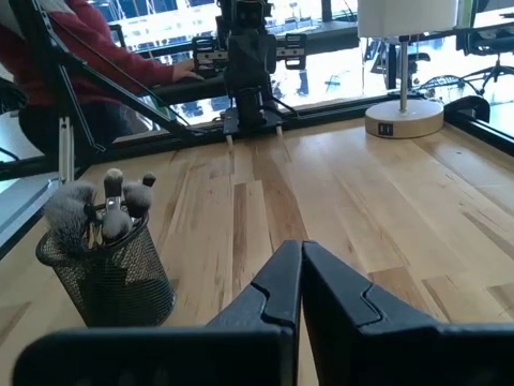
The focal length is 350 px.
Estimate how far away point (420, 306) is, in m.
0.291
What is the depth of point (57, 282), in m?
0.396
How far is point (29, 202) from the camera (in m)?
0.614
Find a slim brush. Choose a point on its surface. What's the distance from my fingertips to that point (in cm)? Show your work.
Where the fingertips would meet: pixel (306, 252), depth: about 10.9 cm
Slim brush: pixel (135, 192), depth: about 27.8 cm
Forward = object depth - fingertip depth = 27.8 - 10.9 = 16.9 cm
Right of the fingertips: about -12.1 cm
Down from the fingertips: about -1.9 cm
Straight-line distance = sqrt(forward^2 + right^2 + down^2) = sqrt(16.9^2 + (-12.1)^2 + (-1.9)^2) = 20.9 cm
